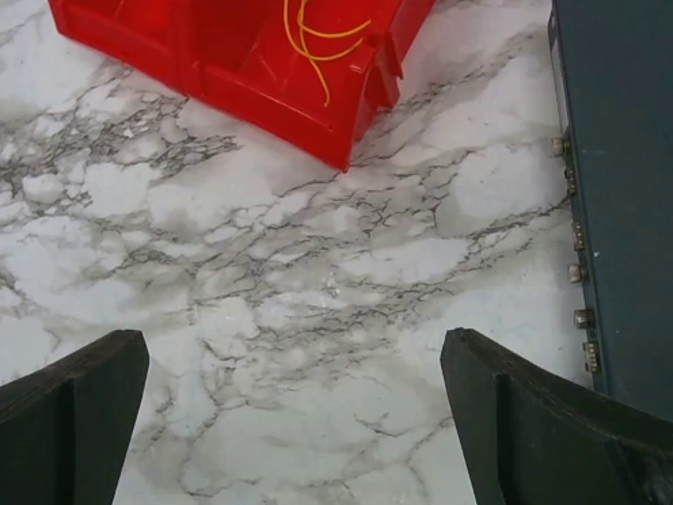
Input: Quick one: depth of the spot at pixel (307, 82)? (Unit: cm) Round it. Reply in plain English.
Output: From the lens, the spot at pixel (307, 82) is about 35 centimetres away.
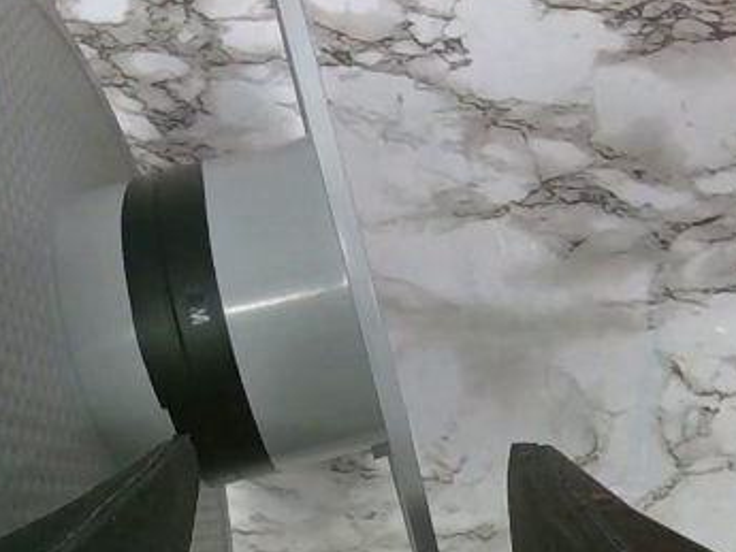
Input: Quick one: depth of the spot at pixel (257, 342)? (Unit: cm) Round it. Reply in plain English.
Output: From the lens, the spot at pixel (257, 342) is about 17 centimetres away.
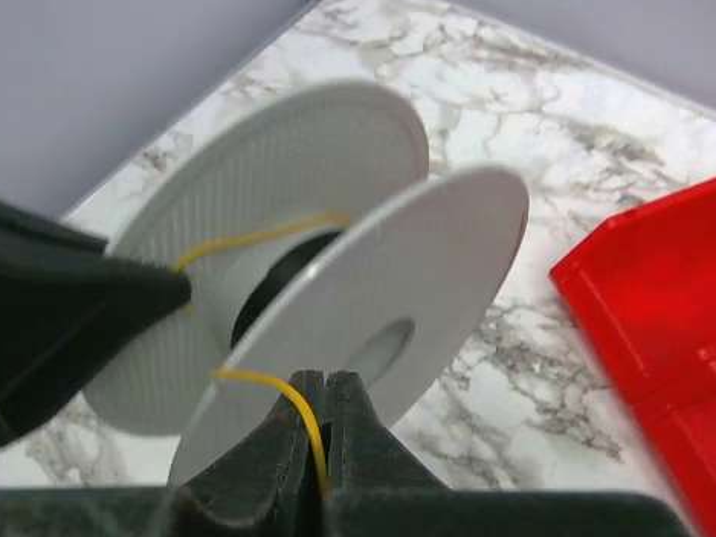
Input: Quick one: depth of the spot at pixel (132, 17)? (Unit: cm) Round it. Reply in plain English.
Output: From the lens, the spot at pixel (132, 17) is about 62 centimetres away.
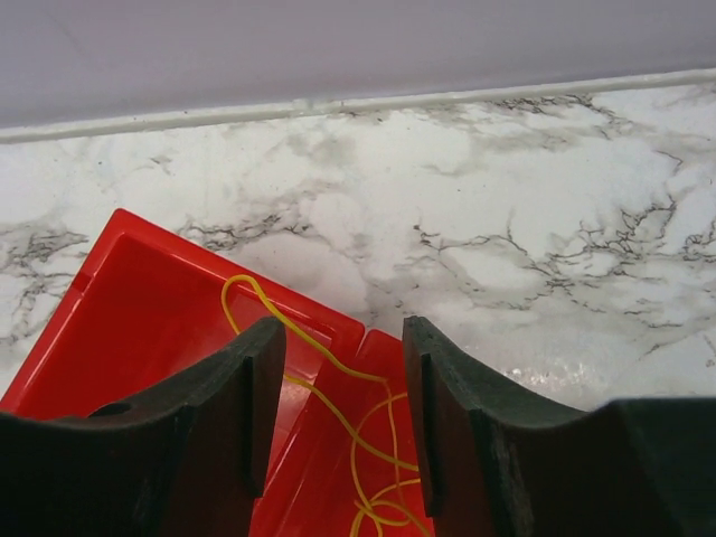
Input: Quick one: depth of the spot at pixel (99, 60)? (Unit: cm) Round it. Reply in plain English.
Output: From the lens, the spot at pixel (99, 60) is about 25 centimetres away.
